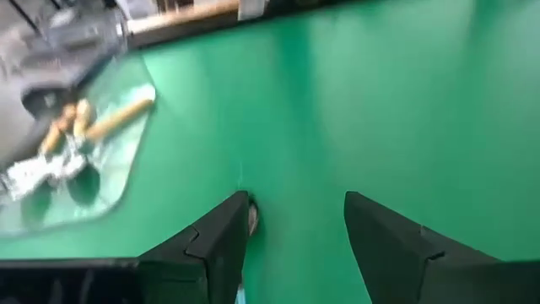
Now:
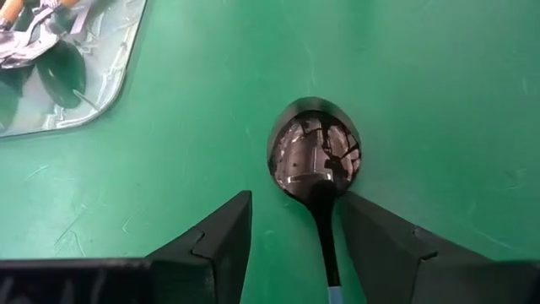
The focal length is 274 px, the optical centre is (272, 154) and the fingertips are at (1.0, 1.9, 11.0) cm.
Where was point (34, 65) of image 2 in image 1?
[64, 181]
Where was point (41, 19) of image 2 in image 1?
[72, 145]
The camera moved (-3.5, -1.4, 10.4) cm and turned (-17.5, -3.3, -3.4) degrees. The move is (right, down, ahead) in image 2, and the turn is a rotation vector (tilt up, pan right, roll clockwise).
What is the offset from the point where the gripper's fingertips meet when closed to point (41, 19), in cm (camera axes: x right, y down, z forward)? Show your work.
Same point in image 1: (72, 145)
Lens distortion: small
Without the rotation = (72, 145) rotated by (17.5, 3.3, 3.4) degrees = (87, 48)
Disparity in x = 87 − 41 = 46 px
Pixels from centre = 87 − 272 = -185 px
Depth = (focal length × move right − pixels from centre × move ahead) / disparity = (274 × (-3.5) − (-185) × 10.4) / 46 = (-959 − (-1924)) / 46 = 965 / 46 = 21.0 cm
Right of the camera ≈ -17.9 cm
Down from the camera ≈ -10.6 cm
From the fingertips = (right, down, depth) − fingertips = (-17.9, -10.6, 21.0) − (1.0, 1.9, 11.0) = (-18.9, -12.5, 10.0) cm
Between the fingers? no
